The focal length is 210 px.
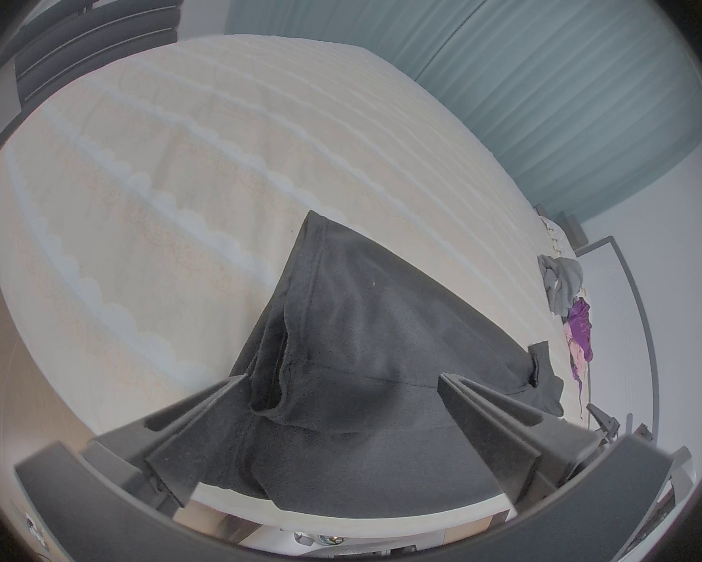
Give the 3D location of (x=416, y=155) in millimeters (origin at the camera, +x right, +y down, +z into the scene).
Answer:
(113, -212, 308)

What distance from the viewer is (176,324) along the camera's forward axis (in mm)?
92

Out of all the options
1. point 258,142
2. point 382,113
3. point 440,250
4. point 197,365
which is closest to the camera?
point 197,365

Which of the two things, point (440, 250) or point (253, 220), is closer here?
point (253, 220)

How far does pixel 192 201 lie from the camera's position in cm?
11.6

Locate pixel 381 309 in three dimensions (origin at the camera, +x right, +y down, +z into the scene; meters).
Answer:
(0.023, 0.021, 0.153)

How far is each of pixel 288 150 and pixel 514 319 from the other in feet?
1.324

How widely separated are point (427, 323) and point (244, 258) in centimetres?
15.5

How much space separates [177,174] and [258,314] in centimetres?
12.5

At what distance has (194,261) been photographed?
108 millimetres

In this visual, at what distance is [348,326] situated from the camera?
13.6 centimetres

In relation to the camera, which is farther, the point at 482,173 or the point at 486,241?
the point at 482,173

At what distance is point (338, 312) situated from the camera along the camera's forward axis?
0.136 m

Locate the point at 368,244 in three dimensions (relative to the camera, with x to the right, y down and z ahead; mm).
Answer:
(15, -31, 173)

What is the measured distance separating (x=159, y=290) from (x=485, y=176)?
0.749m

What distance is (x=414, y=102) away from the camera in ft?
1.657

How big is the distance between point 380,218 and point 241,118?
0.180 metres

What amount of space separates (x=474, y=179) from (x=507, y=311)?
33.9cm

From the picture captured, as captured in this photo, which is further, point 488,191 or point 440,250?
point 488,191

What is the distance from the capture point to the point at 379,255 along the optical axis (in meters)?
0.177

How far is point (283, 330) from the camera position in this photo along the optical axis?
4.50 inches

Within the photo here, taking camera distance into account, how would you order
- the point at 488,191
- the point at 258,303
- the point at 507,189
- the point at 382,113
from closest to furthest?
the point at 258,303
the point at 382,113
the point at 488,191
the point at 507,189

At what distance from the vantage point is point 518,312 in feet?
1.004
